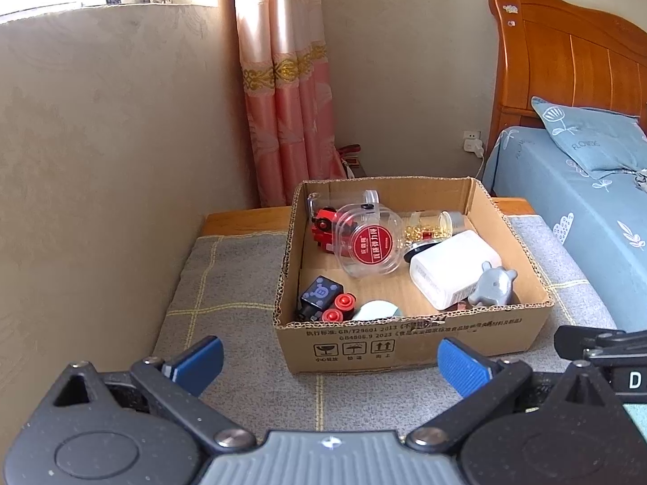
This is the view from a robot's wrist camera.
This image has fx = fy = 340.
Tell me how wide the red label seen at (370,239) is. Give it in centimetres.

Around 4.5 centimetres, I'd say.

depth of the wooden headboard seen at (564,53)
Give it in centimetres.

Roughly 95.3 centimetres.

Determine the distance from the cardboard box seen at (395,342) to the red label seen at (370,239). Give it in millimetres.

approx 121 millimetres

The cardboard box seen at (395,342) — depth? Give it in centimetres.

Approximately 27.7 centimetres.

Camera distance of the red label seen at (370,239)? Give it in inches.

The depth is 13.9 inches.

